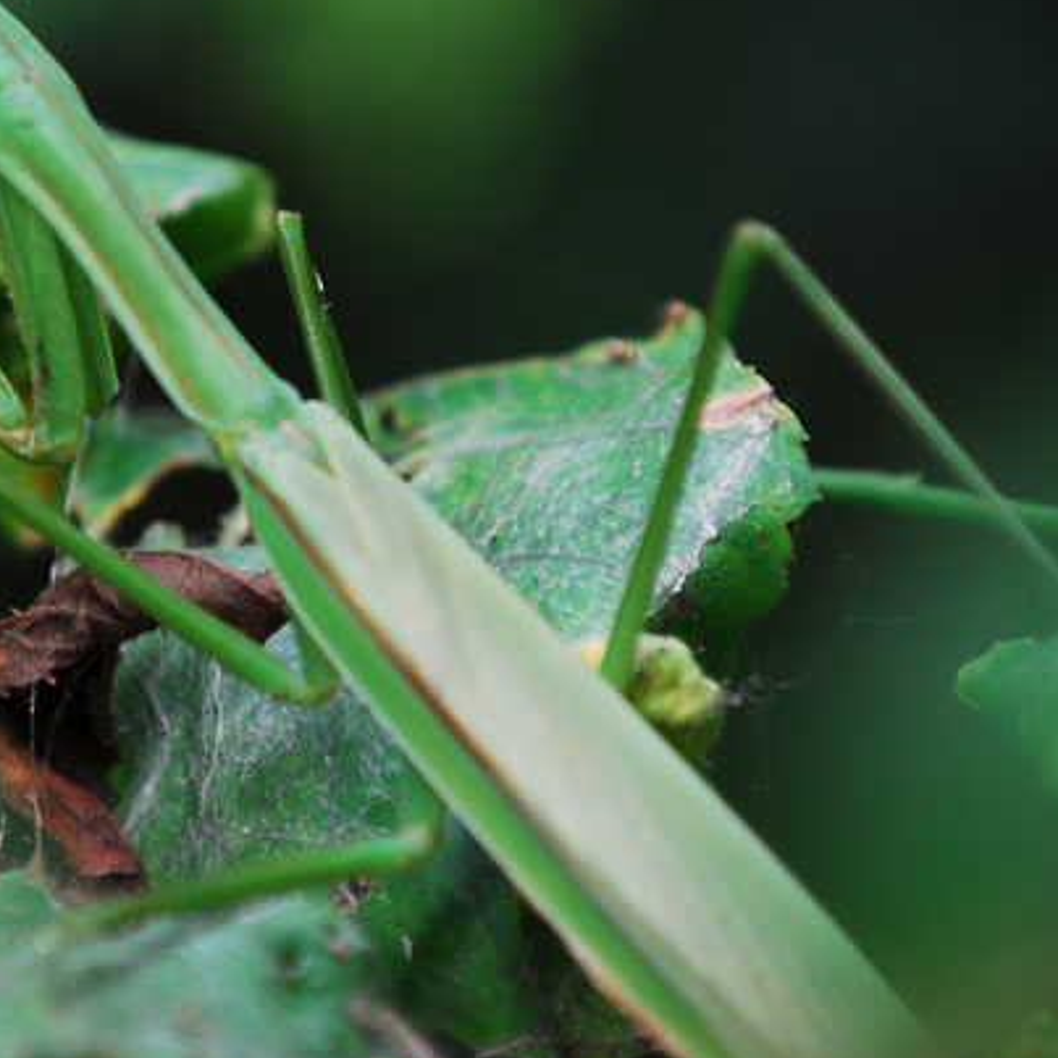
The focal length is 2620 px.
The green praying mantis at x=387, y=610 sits 0.126 m from the camera.
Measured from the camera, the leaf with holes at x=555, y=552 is 0.137 m away.
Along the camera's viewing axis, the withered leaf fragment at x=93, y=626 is 0.133 m out.
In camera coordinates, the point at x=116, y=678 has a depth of 0.135 m.
